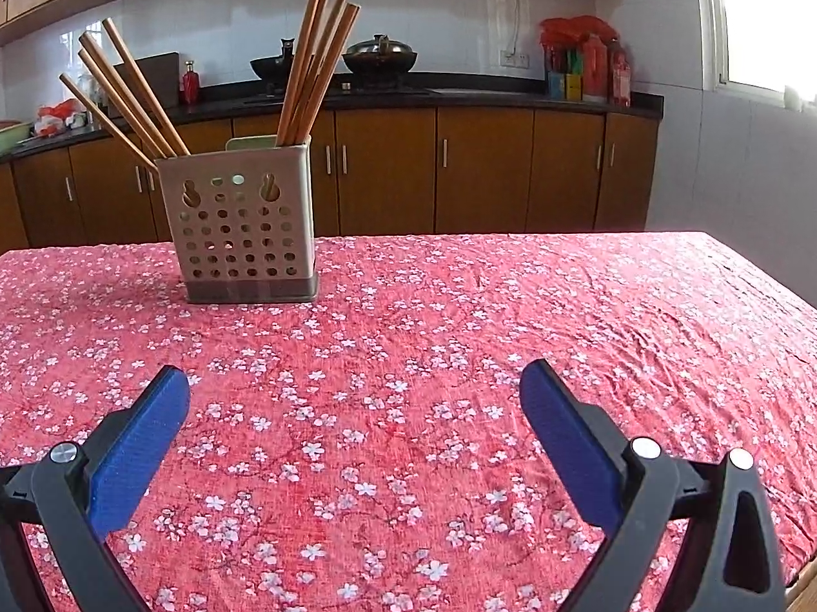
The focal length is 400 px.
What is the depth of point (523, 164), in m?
1.509
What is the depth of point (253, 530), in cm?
16.0
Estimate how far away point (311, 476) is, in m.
0.194
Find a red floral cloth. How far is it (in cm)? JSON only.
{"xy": [354, 498], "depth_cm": 18.0}
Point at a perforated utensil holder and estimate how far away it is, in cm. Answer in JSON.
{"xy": [239, 207], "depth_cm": 32.8}
